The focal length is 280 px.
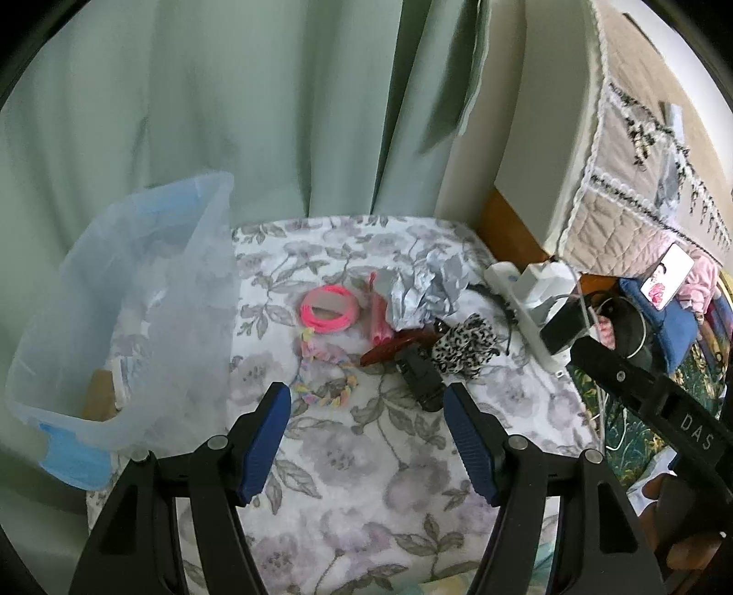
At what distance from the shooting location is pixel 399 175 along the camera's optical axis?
0.424 meters

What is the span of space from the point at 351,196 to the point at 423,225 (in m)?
0.148

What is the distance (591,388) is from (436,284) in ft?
1.102

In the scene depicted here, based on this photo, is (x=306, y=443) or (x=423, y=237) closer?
(x=306, y=443)

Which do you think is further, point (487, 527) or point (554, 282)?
point (554, 282)

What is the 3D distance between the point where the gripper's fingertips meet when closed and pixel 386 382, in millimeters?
170

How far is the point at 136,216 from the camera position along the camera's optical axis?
0.867 feet

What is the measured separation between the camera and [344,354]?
12.35 inches

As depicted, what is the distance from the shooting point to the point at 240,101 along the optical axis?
27.1cm

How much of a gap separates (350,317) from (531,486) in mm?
277

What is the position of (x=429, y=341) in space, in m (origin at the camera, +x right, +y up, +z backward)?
(0.070, -0.030, -0.299)

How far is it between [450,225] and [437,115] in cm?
22.1

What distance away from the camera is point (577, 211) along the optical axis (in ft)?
0.945

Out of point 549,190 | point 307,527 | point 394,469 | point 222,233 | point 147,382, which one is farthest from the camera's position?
point 549,190

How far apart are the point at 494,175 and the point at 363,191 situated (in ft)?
0.791

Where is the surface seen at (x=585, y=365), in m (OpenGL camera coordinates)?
(0.119, -0.028, -0.116)

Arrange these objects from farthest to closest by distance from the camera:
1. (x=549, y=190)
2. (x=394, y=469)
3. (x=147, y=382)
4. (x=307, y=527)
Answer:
(x=549, y=190) → (x=394, y=469) → (x=307, y=527) → (x=147, y=382)

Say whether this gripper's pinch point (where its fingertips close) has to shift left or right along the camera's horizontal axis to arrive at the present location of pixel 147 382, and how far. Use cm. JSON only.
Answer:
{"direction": "left", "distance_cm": 11.2}

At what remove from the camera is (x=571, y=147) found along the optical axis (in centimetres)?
24.0

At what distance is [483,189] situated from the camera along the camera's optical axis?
0.455m

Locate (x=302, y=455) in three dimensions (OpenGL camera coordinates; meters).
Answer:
(-0.059, -0.133, -0.237)

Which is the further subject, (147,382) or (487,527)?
(487,527)

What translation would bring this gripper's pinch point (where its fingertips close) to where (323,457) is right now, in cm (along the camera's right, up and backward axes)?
(-3.8, -10.0, -10.7)

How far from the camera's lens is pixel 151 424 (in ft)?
0.367

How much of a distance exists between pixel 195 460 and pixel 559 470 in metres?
0.111

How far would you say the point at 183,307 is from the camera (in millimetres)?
169

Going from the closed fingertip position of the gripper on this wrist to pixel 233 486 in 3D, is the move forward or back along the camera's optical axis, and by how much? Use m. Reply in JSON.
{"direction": "back", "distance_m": 0.070}
